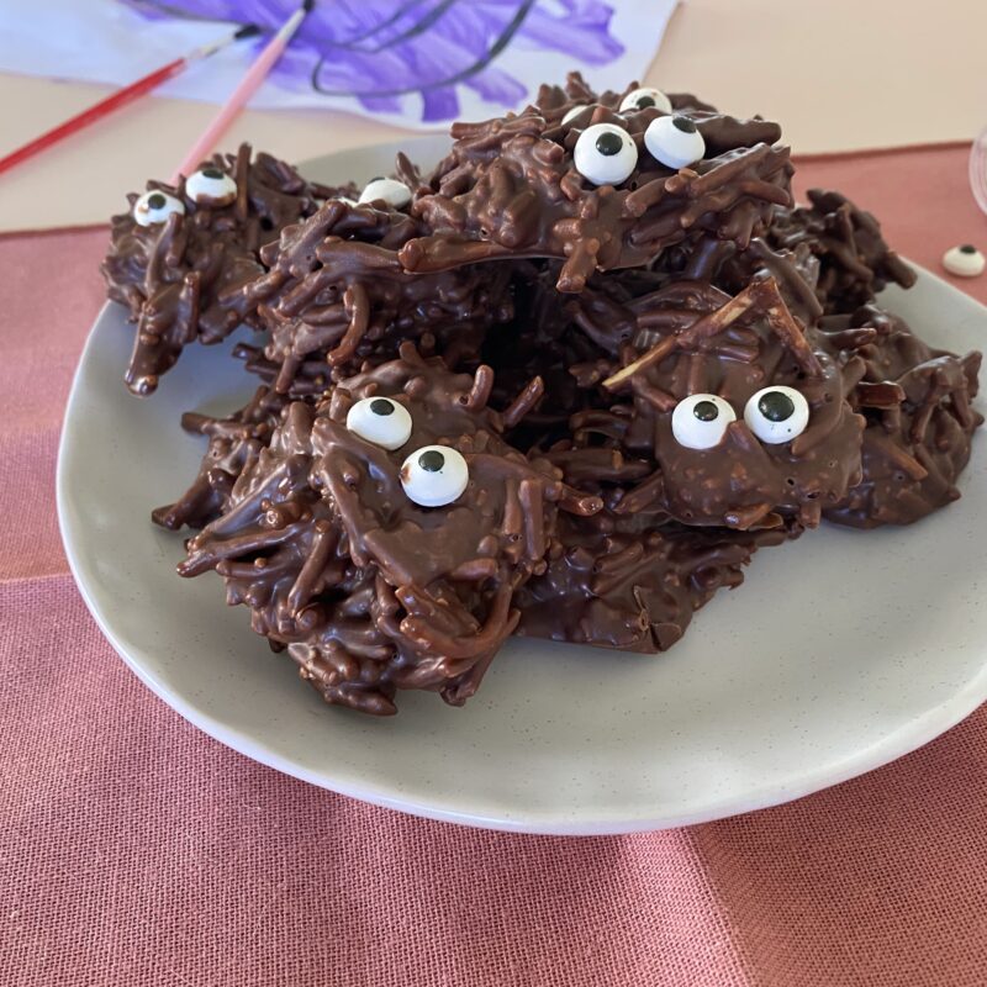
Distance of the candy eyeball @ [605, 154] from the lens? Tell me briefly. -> Depth: 30.5 cm.
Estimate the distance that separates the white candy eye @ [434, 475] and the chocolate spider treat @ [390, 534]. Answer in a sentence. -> That's roughly 1.5 cm.
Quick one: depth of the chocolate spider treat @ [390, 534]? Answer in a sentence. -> I'd say 28.9 cm.
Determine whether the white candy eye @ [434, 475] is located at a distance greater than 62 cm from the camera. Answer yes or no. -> no
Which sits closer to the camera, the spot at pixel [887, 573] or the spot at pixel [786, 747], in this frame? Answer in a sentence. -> The closer one is the spot at pixel [786, 747].
